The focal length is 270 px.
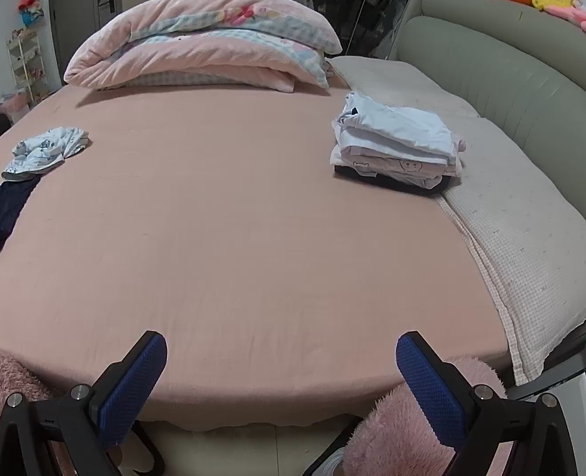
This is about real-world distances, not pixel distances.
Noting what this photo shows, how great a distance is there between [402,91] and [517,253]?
2.418ft

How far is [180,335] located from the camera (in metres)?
0.287

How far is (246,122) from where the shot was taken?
0.632m

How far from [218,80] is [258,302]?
822mm

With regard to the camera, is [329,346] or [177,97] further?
[177,97]

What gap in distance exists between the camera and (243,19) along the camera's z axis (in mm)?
685

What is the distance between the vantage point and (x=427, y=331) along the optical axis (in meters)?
0.314

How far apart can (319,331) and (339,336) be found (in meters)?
0.024

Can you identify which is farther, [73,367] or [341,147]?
[341,147]

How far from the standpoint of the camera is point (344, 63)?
1.116m

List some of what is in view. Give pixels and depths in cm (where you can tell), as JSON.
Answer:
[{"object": "pink bed", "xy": [240, 233], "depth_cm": 39.6}, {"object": "pale blanket", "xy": [520, 229], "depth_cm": 39.4}, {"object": "grey-green padded headboard", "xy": [529, 86]}, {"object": "rumpled light blue printed garment", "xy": [46, 151]}, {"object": "folded pink quilt", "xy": [204, 39], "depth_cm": 68.8}]

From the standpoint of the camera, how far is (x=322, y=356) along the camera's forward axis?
288mm

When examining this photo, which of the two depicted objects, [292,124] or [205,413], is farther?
[292,124]

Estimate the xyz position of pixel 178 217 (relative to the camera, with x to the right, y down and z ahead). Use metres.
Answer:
(-0.178, -0.032, 0.407)

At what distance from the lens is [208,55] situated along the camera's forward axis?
70.6cm

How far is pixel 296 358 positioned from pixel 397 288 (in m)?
0.168

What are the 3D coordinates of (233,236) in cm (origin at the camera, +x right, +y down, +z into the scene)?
(-8.4, -0.2, 39.2)

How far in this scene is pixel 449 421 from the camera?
6.3 cm
